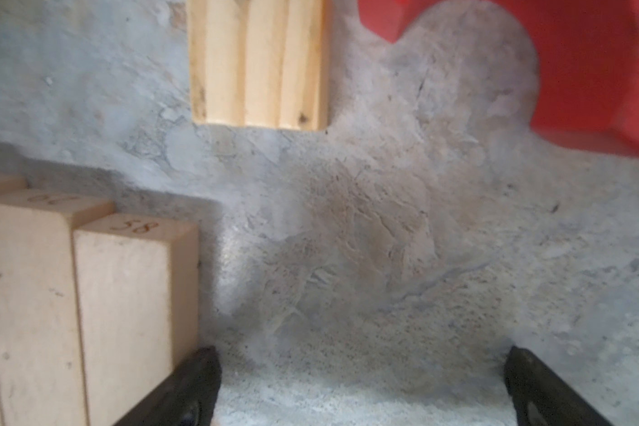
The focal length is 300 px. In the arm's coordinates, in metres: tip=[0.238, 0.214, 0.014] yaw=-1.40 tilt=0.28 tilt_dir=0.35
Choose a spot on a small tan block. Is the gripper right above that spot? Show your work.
Small tan block: at (259, 15)
Where the gripper would land: (357, 358)
Gap right in the image ≈ -0.020 m
Gap up in the image ≈ 0.090 m
Image right, in the arm's axes = (cos(yaw), sin(yaw)) = (cos(-1.40), sin(-1.40)) = (0.170, -0.985)
Image up, in the arm's axes = (-sin(yaw), cos(yaw)) = (0.985, 0.170)
Move = gap right · image right + gap up · image up = -0.020 · (0.170, -0.985) + 0.090 · (0.985, 0.170) = (0.085, 0.035) m
New position = tip + move = (0.238, 0.214) + (0.085, 0.035) = (0.323, 0.249) m
Distance to move = √(0.085² + 0.035²) = 0.092 m
Lined up (within 0.02 m)? 0.092 ≥ 0.02, so no
